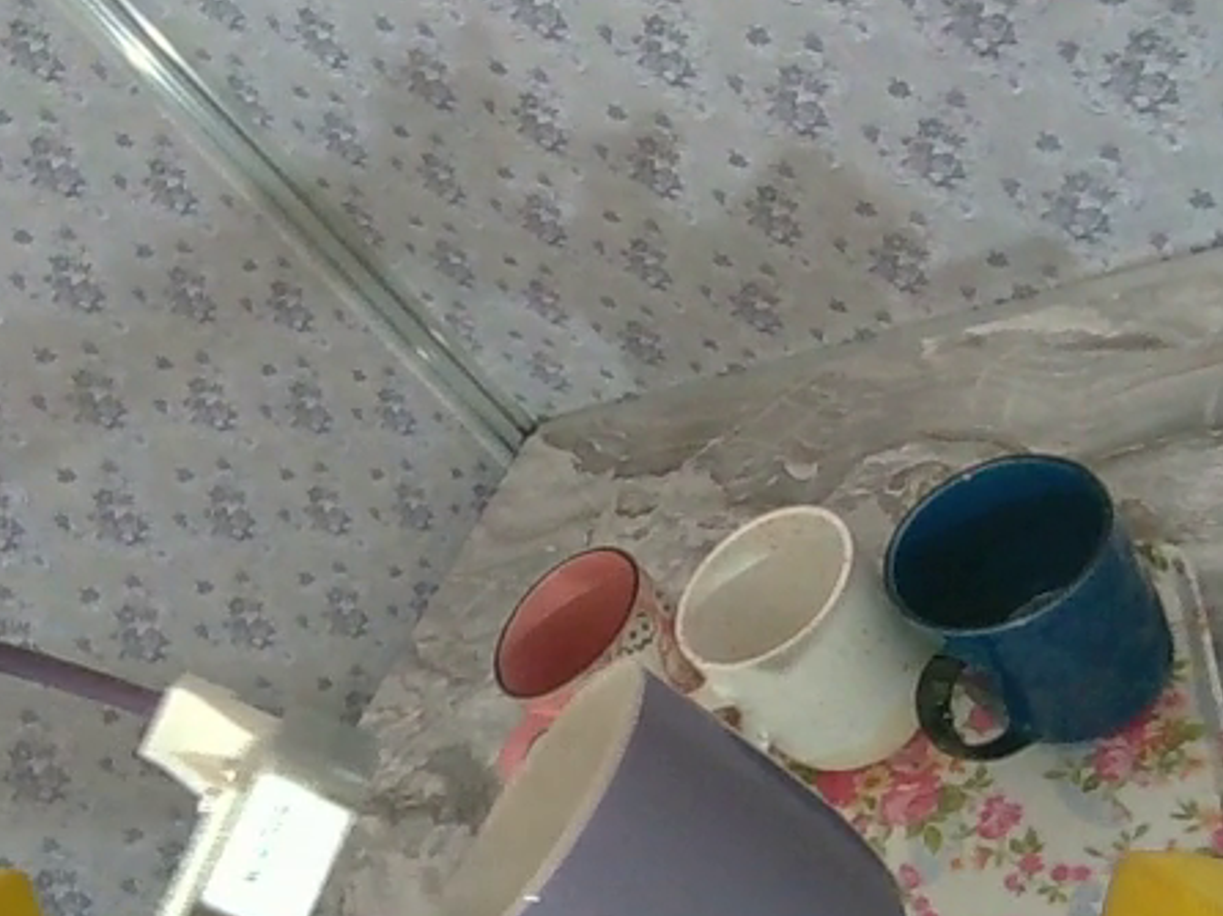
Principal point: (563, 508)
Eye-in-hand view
[request] Express the location of the dark blue mug relative to the camera as a 3D vector in cm, with the axes being x right, y down, z forward.
[reply] (19.1, 2.3, 45.2)
